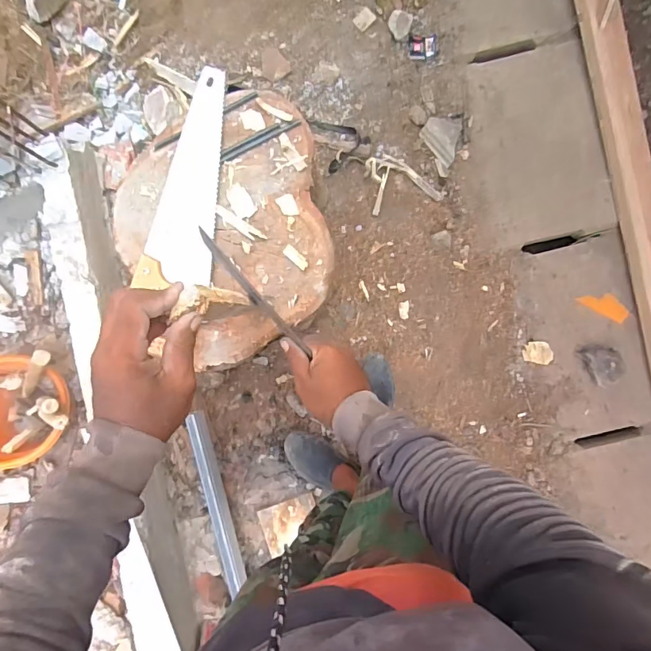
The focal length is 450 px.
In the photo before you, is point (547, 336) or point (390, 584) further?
point (547, 336)

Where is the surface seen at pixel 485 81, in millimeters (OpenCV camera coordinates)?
(501, -765, 1409)

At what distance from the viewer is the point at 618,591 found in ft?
0.97

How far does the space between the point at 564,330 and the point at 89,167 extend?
1.42 meters

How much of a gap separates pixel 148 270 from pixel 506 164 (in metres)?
1.23

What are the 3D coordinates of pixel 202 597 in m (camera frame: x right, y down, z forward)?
(-0.318, 0.701, 1.159)

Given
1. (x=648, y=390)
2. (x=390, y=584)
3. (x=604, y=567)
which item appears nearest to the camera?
(x=604, y=567)

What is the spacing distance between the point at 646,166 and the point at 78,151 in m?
1.59

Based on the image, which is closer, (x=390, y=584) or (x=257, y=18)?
(x=390, y=584)

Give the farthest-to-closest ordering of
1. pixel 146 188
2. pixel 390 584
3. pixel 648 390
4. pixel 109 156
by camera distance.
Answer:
1. pixel 648 390
2. pixel 109 156
3. pixel 146 188
4. pixel 390 584

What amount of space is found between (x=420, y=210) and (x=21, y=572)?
4.133ft

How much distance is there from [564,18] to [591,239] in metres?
0.68

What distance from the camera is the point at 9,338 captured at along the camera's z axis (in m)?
1.20

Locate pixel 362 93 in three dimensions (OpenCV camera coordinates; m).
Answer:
(0.109, -0.684, 1.326)

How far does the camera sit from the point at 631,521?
1.39 m

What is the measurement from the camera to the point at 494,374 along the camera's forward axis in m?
1.36

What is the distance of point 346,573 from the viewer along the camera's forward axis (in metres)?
0.55

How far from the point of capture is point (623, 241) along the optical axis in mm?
1345

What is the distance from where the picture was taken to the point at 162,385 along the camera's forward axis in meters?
0.37

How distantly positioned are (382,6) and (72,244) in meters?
1.14

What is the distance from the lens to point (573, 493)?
1385mm

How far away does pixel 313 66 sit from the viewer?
4.284 ft

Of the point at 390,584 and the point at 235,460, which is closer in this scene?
the point at 390,584
